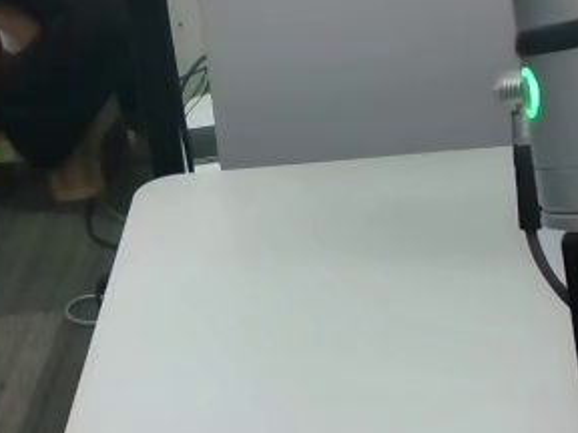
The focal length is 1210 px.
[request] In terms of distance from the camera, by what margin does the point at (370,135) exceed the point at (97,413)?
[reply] 0.344 meters.
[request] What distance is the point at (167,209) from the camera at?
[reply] 0.755 meters.
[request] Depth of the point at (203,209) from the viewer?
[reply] 0.750 meters.
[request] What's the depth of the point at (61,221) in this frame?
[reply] 2.504 meters.
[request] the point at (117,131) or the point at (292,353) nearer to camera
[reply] The point at (292,353).
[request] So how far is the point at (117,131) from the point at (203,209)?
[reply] 1.942 meters.
